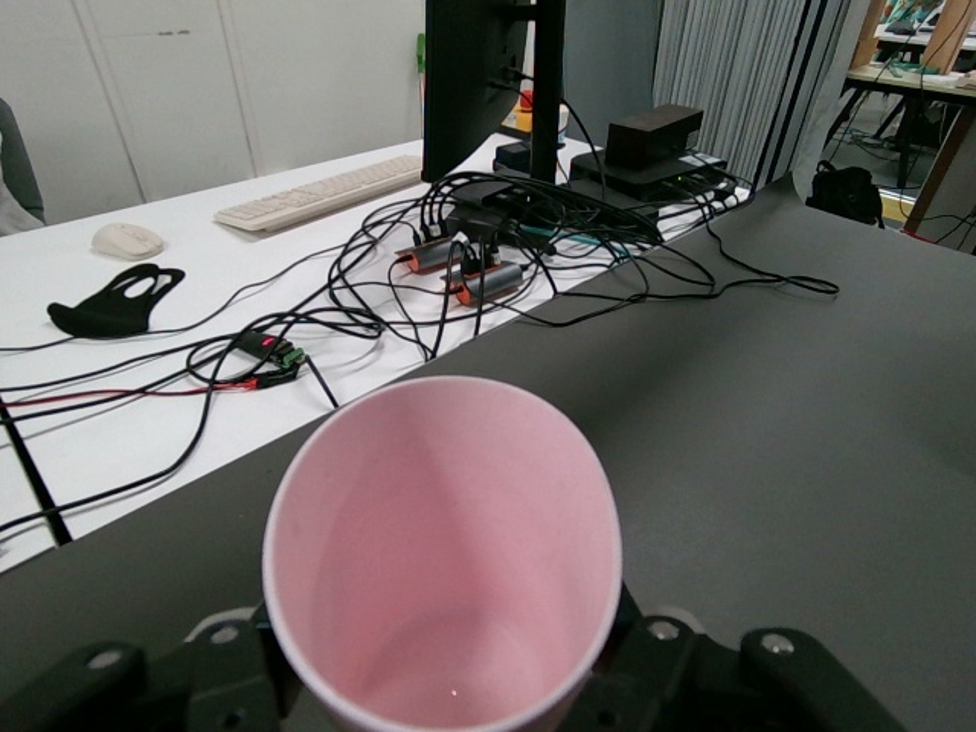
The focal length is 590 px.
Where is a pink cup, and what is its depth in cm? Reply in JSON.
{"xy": [443, 540], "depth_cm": 16.2}
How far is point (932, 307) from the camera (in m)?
0.785
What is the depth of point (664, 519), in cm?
48.7
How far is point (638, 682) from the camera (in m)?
0.094
